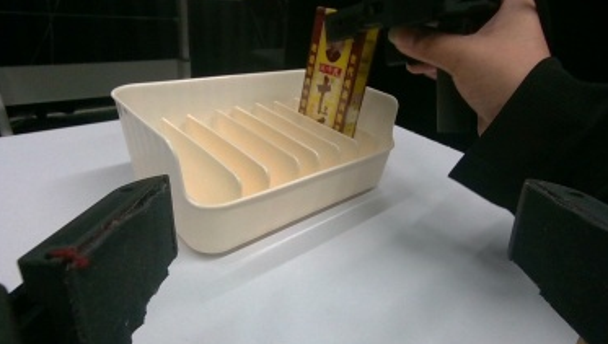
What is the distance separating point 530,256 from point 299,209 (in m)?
0.218

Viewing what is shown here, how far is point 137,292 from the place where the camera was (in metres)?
0.072

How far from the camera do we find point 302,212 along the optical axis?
0.300m

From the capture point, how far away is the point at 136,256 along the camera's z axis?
71mm

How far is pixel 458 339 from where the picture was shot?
0.219 m

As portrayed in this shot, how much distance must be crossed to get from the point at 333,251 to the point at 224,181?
101mm

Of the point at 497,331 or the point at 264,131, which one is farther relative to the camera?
the point at 264,131

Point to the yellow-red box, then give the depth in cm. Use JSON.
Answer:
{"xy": [338, 70], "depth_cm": 32.7}

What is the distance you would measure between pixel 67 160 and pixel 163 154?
196mm

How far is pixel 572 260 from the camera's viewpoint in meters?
0.072

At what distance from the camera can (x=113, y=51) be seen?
1748mm

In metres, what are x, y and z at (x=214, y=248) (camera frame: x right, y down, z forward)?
(-0.063, 0.054, 0.251)

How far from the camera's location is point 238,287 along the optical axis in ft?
0.778

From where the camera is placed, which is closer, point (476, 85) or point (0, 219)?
point (476, 85)

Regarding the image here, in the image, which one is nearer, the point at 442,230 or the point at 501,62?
the point at 501,62

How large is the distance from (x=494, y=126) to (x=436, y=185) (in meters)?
0.182

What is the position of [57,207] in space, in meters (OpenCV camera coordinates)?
(-0.201, 0.029, 0.290)

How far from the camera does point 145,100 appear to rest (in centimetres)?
30.3
